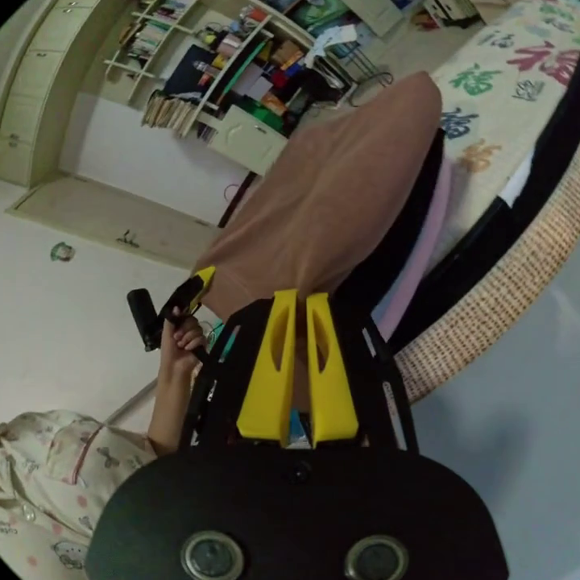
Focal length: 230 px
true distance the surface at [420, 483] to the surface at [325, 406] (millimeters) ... 36
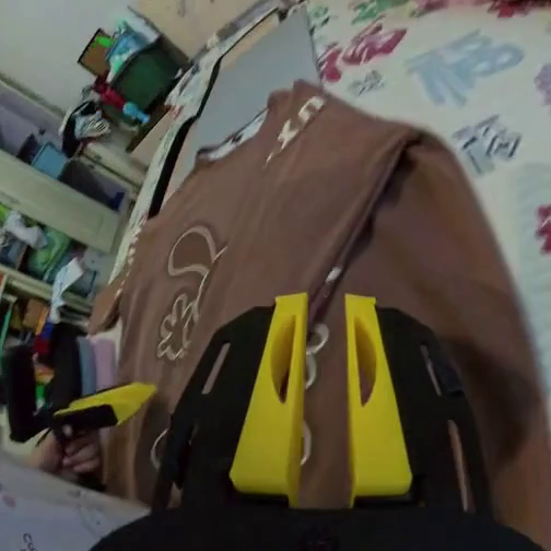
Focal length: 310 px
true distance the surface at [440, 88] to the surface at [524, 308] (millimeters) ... 314
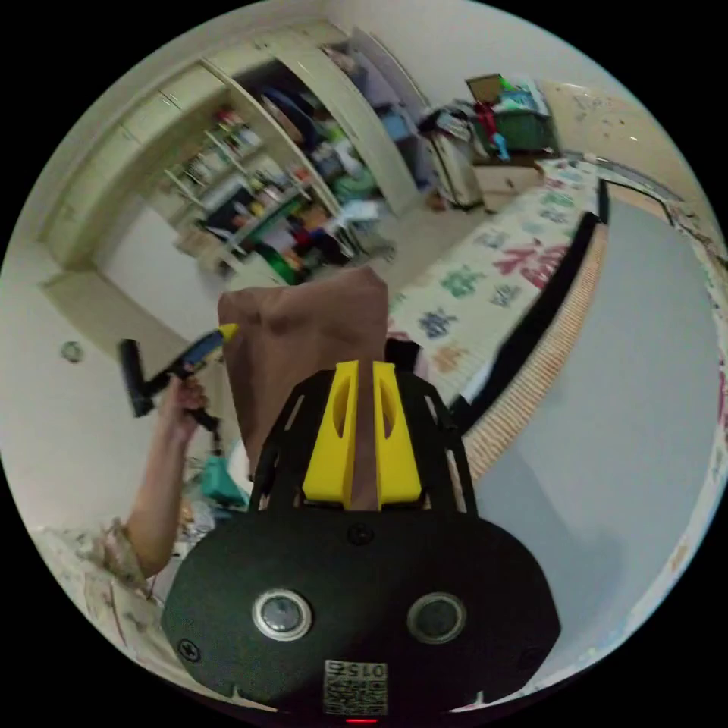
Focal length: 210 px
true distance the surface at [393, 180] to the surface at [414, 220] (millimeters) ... 523
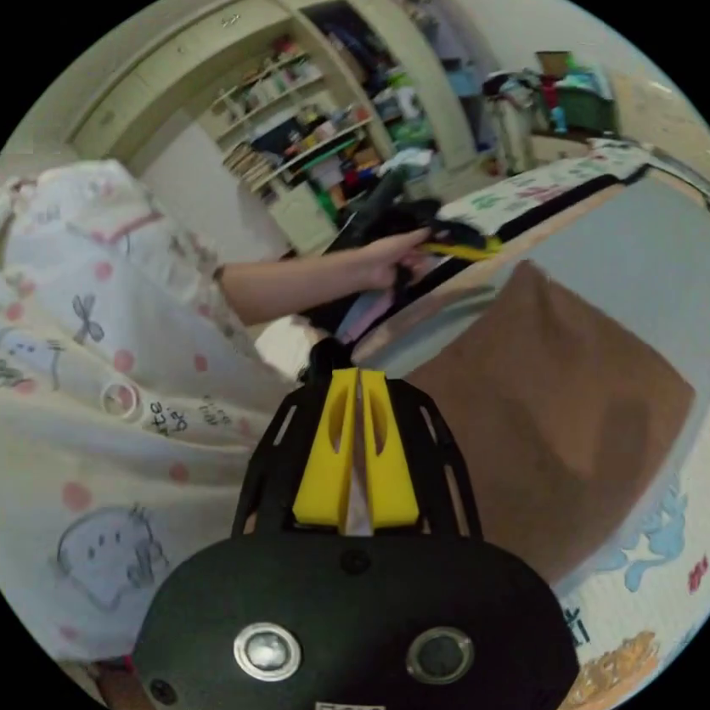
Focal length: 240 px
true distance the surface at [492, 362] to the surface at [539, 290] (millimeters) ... 177
